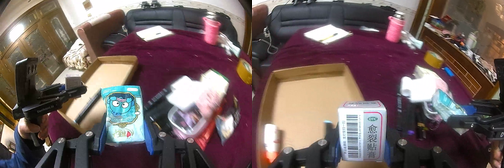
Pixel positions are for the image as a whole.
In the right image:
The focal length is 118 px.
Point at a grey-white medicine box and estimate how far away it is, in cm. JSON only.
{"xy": [361, 129], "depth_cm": 8.1}
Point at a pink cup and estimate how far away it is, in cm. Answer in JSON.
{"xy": [394, 27], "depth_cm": 56.6}
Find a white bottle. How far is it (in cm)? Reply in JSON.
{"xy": [414, 90], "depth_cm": 29.4}
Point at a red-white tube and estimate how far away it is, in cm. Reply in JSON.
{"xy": [272, 138], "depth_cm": 14.1}
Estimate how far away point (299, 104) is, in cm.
23.4
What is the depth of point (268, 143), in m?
0.133
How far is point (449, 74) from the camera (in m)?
0.513
